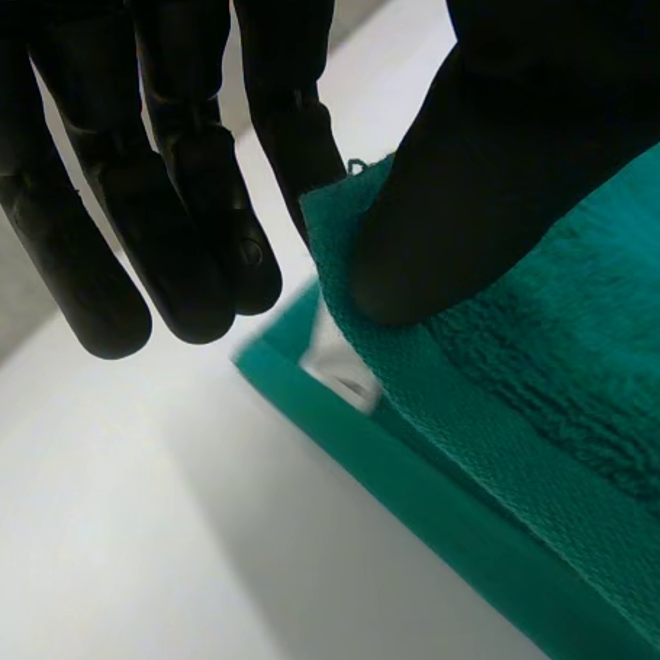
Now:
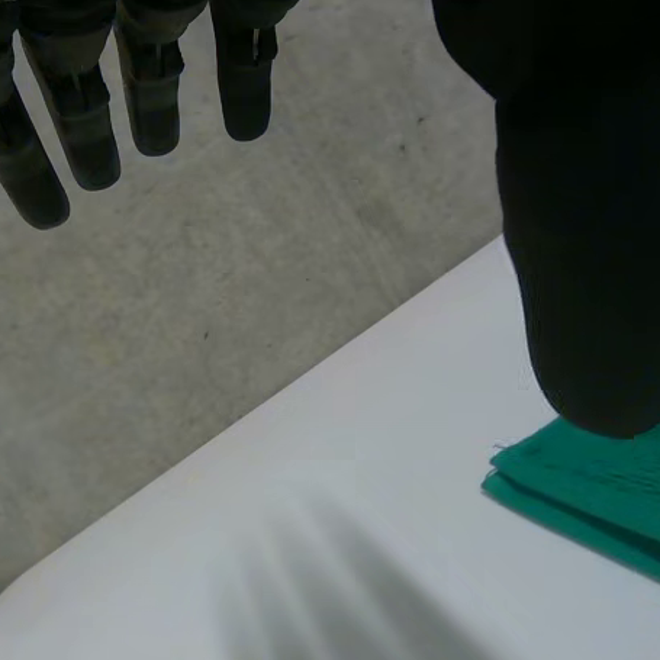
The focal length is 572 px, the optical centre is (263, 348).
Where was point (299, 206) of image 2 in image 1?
out of view
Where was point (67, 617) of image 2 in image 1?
[22, 428]
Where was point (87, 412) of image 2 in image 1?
out of view
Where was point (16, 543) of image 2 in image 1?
out of view
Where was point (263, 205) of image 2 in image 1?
out of view
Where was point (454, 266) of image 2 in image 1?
[372, 17]
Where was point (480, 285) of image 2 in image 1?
[405, 31]
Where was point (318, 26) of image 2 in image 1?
out of view
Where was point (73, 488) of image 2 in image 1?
out of view
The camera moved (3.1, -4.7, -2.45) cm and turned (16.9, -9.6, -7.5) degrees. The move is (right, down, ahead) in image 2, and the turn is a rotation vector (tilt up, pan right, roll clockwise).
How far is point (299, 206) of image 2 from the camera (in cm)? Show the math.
Match in image 1: out of view, so can't triangulate
Depth by eye ~ 63.5 cm
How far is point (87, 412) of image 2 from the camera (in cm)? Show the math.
Match in image 1: out of view, so can't triangulate
Depth by eye ~ 60.7 cm
